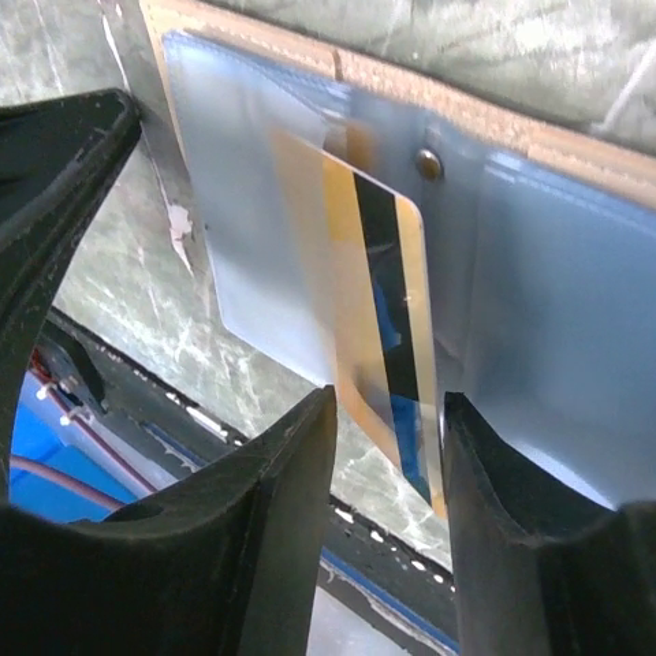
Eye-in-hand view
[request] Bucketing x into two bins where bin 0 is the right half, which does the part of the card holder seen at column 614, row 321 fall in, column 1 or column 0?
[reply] Column 0
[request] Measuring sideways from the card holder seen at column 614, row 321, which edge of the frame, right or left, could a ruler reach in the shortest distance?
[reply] Right
